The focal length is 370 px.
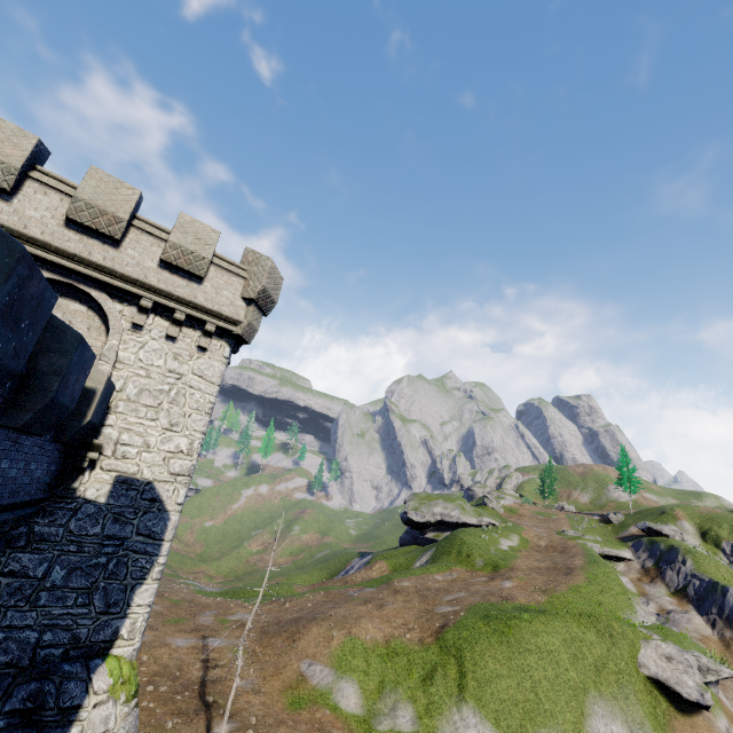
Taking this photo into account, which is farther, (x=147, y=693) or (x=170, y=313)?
(x=147, y=693)

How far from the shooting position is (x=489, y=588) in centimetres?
2995

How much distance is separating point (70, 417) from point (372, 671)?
2198 centimetres

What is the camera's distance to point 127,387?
11.1 m

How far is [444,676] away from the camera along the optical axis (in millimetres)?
20859

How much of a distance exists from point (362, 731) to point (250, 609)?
14.2 metres

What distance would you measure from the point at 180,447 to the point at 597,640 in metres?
26.2

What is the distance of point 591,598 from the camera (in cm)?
2891

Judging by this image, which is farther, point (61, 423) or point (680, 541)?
point (680, 541)

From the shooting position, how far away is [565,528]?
50156mm

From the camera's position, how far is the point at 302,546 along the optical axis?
255 feet

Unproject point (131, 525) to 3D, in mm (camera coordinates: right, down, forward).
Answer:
(-6718, 4528, 10461)

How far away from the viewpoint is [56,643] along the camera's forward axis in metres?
9.11

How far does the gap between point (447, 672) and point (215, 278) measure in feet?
79.9

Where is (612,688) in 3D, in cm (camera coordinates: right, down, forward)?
(1366, 1792, 2038)

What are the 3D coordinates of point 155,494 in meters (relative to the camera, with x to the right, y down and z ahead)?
(-6.32, 3.82, 10.95)

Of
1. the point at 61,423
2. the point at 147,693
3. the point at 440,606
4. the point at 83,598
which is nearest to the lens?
the point at 61,423

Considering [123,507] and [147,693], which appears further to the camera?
[147,693]

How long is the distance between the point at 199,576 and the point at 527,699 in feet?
202

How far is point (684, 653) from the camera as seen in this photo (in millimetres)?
20750

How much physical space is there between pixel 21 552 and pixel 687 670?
31.2 m

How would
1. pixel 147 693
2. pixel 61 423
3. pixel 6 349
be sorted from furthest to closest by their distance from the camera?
pixel 147 693, pixel 61 423, pixel 6 349

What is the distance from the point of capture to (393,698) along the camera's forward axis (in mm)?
20000
